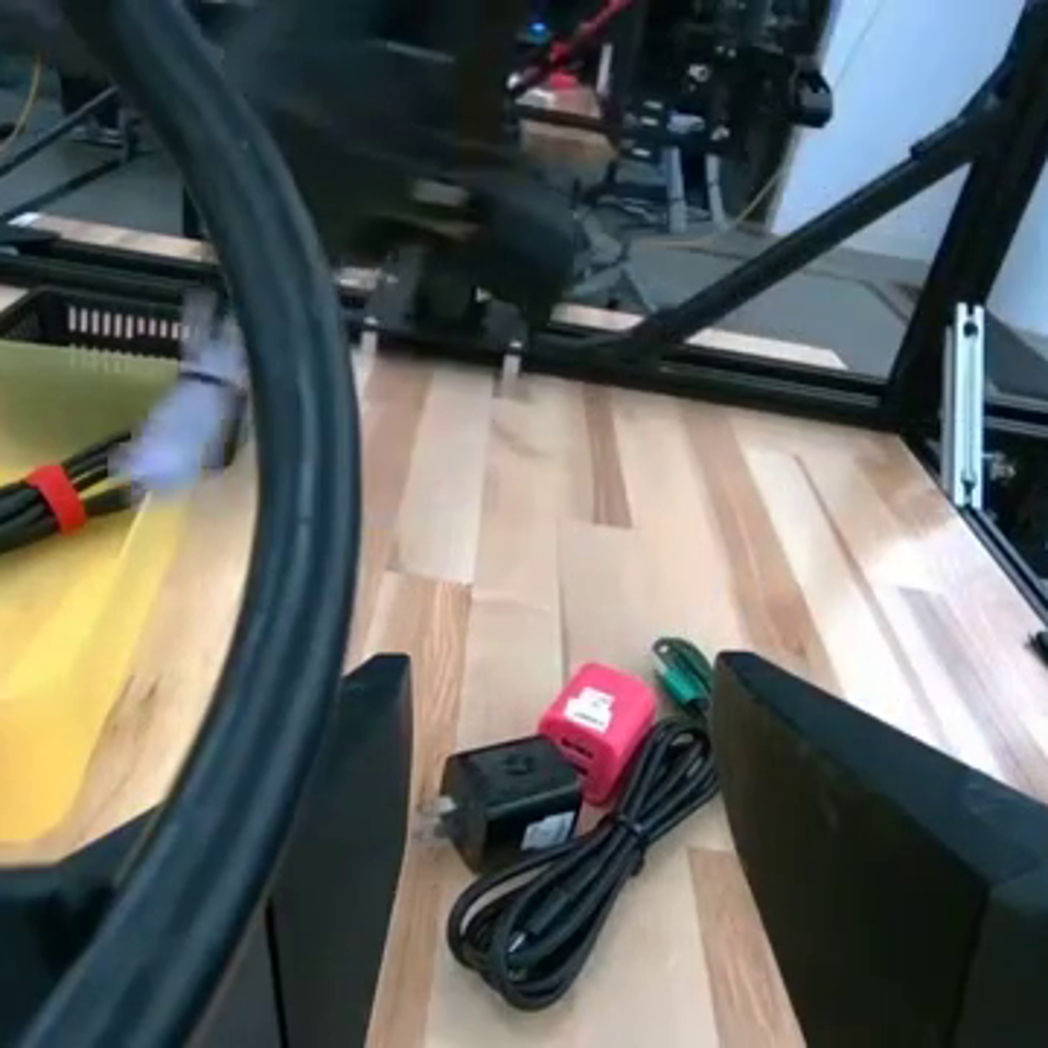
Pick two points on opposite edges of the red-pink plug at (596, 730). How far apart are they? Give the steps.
Physical size ~ 3.5 cm
Opposite edges: (550, 706), (635, 751)
Apparent size = sqrt((635 - 550)**2 + (751 - 706)**2) = 96 px
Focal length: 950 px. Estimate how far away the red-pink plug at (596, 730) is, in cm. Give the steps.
Distance from the camera = focal length * physical size / apparent size = 950 * 3.5 / 96 = 34.6 cm
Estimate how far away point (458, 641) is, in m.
0.427
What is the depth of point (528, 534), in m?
0.519
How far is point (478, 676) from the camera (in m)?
0.407
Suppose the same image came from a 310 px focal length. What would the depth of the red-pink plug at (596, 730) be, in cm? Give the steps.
Distance from the camera = focal length * physical size / apparent size = 310 * 3.5 / 96 = 11.3 cm
